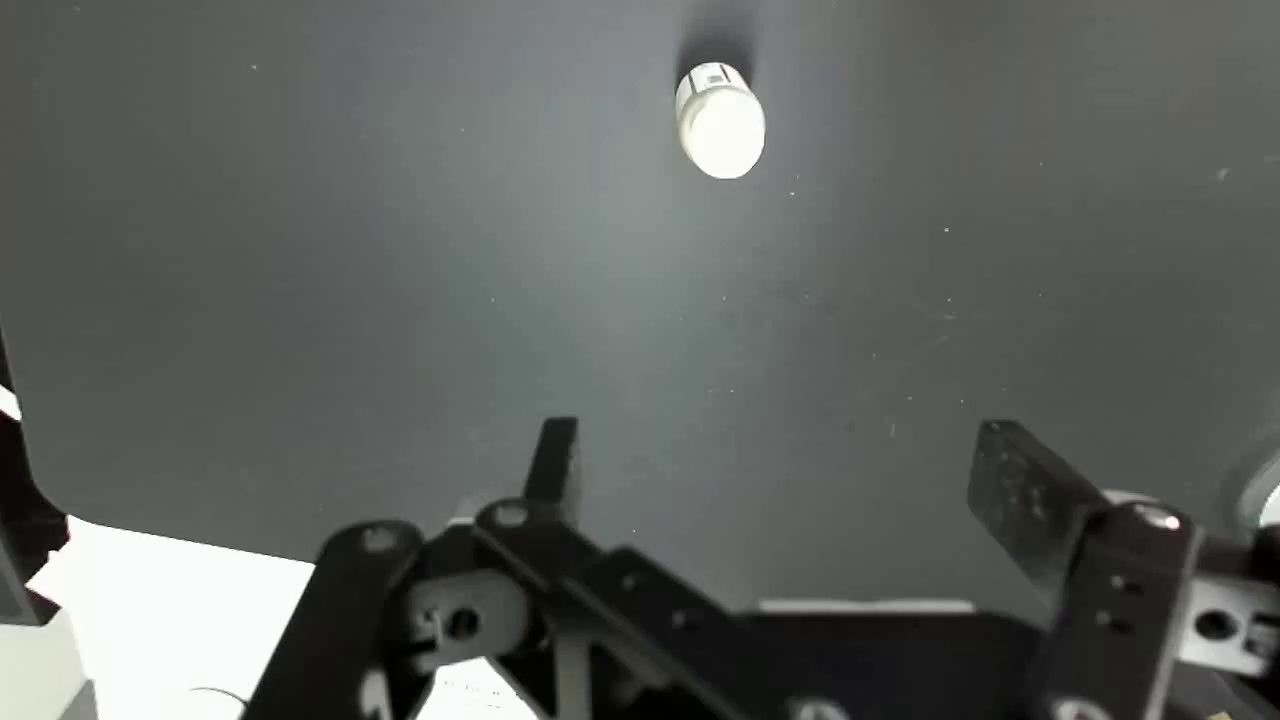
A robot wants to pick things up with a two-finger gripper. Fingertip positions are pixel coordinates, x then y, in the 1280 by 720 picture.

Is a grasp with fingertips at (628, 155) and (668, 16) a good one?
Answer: No

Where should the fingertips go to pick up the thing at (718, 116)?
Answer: [[664, 145], [774, 100]]

